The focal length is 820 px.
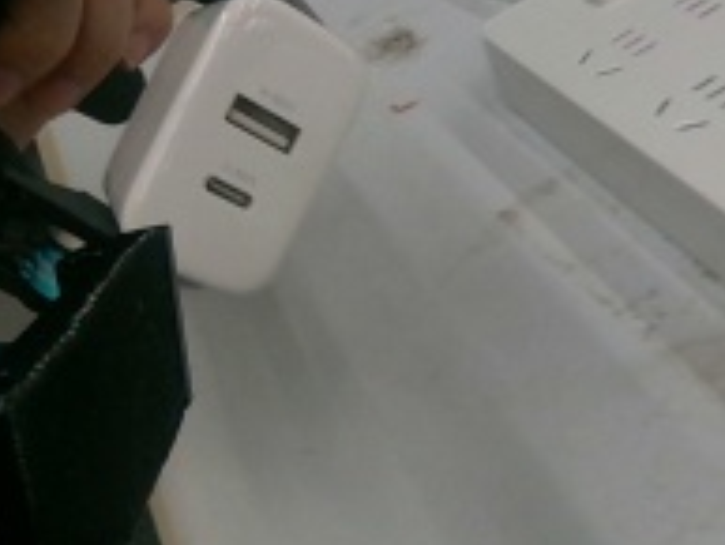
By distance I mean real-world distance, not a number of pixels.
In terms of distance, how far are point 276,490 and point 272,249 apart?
0.11m

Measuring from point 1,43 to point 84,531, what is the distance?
16.5 cm

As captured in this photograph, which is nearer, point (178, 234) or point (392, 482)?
point (178, 234)

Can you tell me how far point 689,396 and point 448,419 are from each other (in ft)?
0.21

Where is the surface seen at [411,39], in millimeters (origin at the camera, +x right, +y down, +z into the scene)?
(24, -109, 389)

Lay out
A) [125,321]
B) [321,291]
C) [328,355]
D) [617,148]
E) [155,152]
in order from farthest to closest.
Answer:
[321,291] → [328,355] → [617,148] → [155,152] → [125,321]

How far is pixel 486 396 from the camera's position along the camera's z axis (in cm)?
22.9

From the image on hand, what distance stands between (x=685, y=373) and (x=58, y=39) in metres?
0.18

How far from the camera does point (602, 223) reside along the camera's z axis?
0.26 metres

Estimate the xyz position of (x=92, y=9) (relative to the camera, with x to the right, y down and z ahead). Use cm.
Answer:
(-7.3, -7.1, 23.0)

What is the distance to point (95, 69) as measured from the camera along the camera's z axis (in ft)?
0.78

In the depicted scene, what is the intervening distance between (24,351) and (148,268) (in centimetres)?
2.5

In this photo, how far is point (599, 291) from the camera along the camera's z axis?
239 millimetres

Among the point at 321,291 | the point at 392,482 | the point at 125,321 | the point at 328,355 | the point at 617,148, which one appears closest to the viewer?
the point at 125,321

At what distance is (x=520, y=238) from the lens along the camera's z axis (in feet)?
0.88

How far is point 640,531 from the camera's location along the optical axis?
18.4 centimetres

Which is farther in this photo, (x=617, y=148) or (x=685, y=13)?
(x=685, y=13)

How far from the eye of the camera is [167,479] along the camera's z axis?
0.26 meters

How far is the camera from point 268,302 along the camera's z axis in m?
0.30

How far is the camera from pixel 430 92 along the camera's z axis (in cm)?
35.1

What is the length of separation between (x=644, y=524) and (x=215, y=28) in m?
0.14

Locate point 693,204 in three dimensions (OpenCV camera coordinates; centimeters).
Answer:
(9.0, -1.8, 21.7)

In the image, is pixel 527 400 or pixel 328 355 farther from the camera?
pixel 328 355
